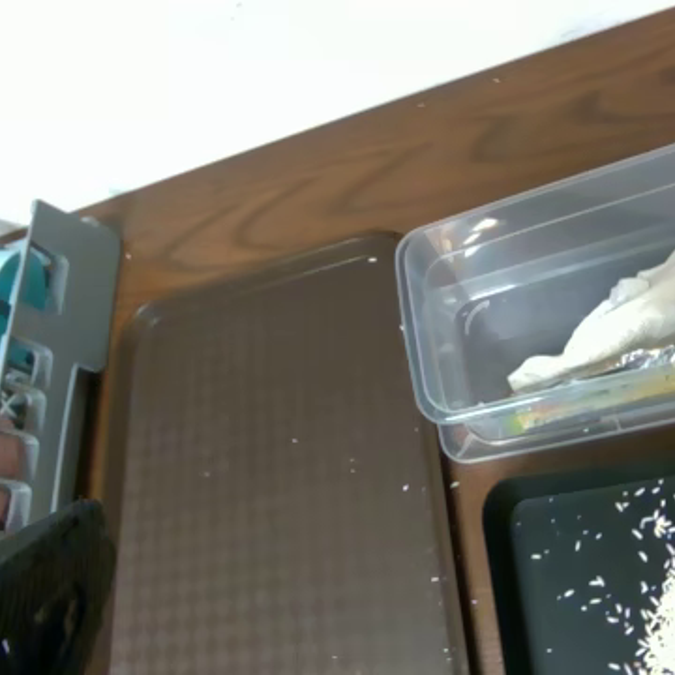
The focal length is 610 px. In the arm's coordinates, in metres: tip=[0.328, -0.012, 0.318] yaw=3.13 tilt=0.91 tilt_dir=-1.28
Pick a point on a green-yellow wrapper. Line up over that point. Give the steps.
Green-yellow wrapper: pixel (623, 383)
Going straight down, the gripper lands at: (591, 597)
Gap right in the picture ≈ 0.037 m
Gap up in the picture ≈ 0.115 m
Picture right, in the arm's axes = (cos(yaw), sin(yaw)) = (cos(3.13), sin(3.13)) = (-1.000, 0.012)
Picture up, in the arm's axes = (-sin(yaw), cos(yaw)) = (-0.012, -1.000)
Move = gap right * picture right + gap up * picture up = 0.037 * (-1.000, 0.012) + 0.115 * (-0.012, -1.000) = (-0.038, -0.115) m
Target = tip + move = (0.328, -0.012) + (-0.038, -0.115) = (0.290, -0.127) m
Length of the move = sqrt((-0.038)^2 + (-0.115)^2) = 0.121 m
Lined up before moving (within 0.02 m)? 0.121 >= 0.02, so no
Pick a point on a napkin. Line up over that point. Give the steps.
Napkin: pixel (655, 308)
Going straight down, the gripper lands at: (591, 597)
Gap right in the picture ≈ 0.062 m
Gap up in the picture ≈ 0.169 m
Picture right, in the arm's axes = (cos(yaw), sin(yaw)) = (cos(3.13), sin(3.13)) = (-1.000, 0.012)
Picture up, in the arm's axes = (-sin(yaw), cos(yaw)) = (-0.012, -1.000)
Move = gap right * picture right + gap up * picture up = 0.062 * (-1.000, 0.012) + 0.169 * (-0.012, -1.000) = (-0.064, -0.168) m
Target = tip + move = (0.328, -0.012) + (-0.064, -0.168) = (0.264, -0.180) m
Length of the move = sqrt((-0.064)^2 + (-0.168)^2) = 0.180 m
Lined up before moving (within 0.02 m)? 0.180 >= 0.02, so no
